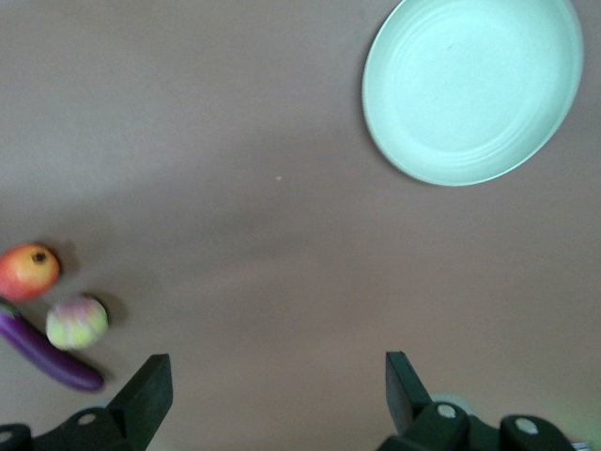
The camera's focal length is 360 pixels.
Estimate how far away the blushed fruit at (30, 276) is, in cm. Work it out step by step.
Actual span ≈ 7.9 cm
Edges: (30, 243), (30, 299)
Span in the image = 299 − 243 = 56 px
Distance from the camera = focal length × actual span ÷ span in the image = 360 × 7.9 ÷ 56 = 50.8 cm
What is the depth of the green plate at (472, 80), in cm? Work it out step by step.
Actual span ≈ 22.6 cm
Edges: (362, 93), (576, 93)
Span in the image = 576 − 362 = 214 px
Distance from the camera = focal length × actual span ÷ span in the image = 360 × 22.6 ÷ 214 = 38.0 cm
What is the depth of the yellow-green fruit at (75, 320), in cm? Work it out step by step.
Actual span ≈ 7.6 cm
Edges: (67, 301), (86, 347)
Span in the image = √((86 − 67)² + (347 − 301)²) = 50 px
Distance from the camera = focal length × actual span ÷ span in the image = 360 × 7.6 ÷ 50 = 54.7 cm
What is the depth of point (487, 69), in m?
0.405
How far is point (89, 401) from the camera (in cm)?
65.4
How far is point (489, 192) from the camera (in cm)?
45.5
